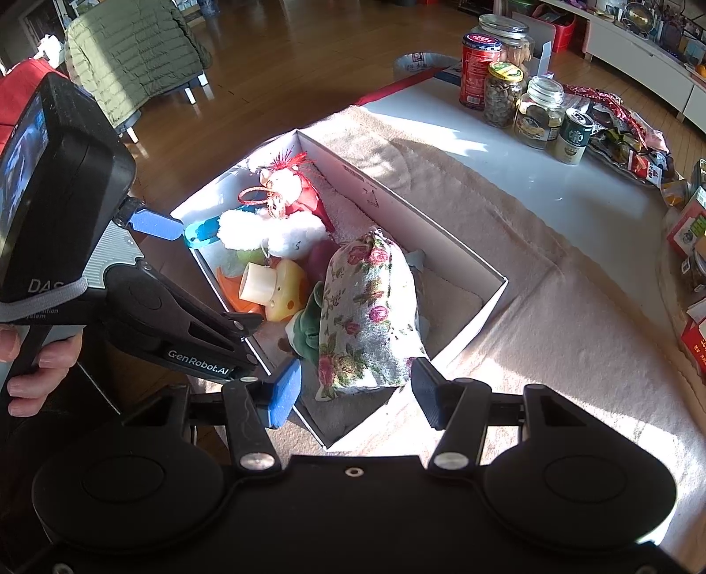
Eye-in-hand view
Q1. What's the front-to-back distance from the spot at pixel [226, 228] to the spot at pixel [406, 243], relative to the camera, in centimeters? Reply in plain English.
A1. Around 5.5cm deeper.

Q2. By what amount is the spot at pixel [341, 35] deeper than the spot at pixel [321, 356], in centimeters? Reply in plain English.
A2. 124.1cm.

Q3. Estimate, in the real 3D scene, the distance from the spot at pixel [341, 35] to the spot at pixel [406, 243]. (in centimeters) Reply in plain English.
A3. About 180.9cm.

